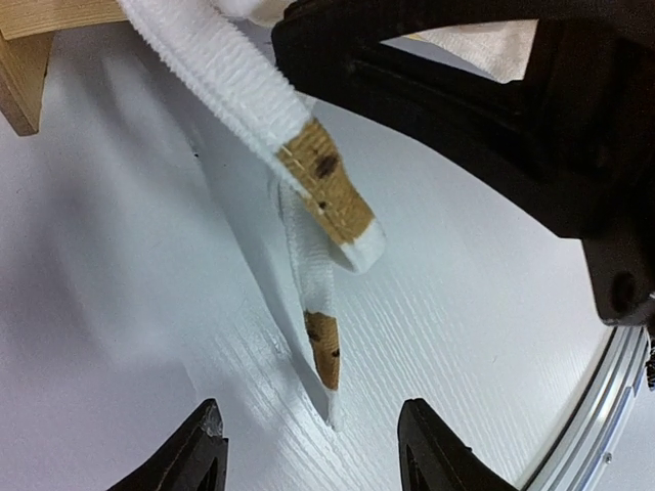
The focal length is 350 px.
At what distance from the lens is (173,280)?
0.126m

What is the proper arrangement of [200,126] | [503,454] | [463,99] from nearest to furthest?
[463,99] → [200,126] → [503,454]

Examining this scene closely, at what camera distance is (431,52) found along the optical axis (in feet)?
0.721

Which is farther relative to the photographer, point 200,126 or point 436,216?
point 436,216

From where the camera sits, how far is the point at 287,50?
0.198ft

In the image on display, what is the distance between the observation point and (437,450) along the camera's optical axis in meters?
0.064

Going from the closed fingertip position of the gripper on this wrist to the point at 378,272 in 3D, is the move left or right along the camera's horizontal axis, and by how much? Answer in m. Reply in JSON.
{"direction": "right", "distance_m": 0.028}

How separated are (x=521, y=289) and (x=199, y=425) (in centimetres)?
20.6

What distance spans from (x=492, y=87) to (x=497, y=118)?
0.043ft

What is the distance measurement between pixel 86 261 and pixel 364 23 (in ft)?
0.407

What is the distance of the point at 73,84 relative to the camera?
12.3cm

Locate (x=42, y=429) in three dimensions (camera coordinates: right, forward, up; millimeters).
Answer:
(-106, 91, -73)

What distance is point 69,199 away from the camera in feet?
0.377

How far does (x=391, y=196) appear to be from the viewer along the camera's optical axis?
0.567ft

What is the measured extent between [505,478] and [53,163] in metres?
0.302

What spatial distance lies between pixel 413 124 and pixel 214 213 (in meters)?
0.096

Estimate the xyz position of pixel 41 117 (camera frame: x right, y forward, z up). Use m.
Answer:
(-0.123, 0.114, 0.054)

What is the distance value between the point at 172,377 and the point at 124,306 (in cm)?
3.3

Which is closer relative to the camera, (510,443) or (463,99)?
(463,99)

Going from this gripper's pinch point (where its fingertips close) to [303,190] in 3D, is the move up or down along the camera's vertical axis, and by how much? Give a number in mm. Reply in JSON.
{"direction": "up", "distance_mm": 62}

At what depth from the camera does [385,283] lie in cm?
16.1

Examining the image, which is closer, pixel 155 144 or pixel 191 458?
pixel 191 458

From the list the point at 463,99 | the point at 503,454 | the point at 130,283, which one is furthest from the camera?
the point at 503,454

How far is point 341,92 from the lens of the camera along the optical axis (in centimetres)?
6.5

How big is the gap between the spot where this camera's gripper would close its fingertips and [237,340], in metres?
0.050

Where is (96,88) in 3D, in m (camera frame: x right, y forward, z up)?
(-0.101, 0.127, 0.069)

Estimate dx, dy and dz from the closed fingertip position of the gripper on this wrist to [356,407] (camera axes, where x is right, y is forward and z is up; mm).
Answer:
(18, 49, -22)
